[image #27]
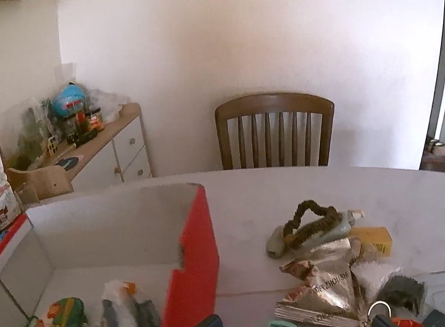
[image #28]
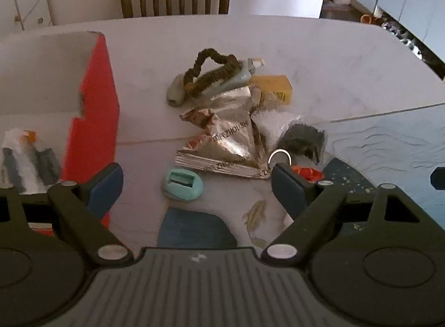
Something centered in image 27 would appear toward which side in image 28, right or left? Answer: left
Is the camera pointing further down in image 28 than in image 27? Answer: yes
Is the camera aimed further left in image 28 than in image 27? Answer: no
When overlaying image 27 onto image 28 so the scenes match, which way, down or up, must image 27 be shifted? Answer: up
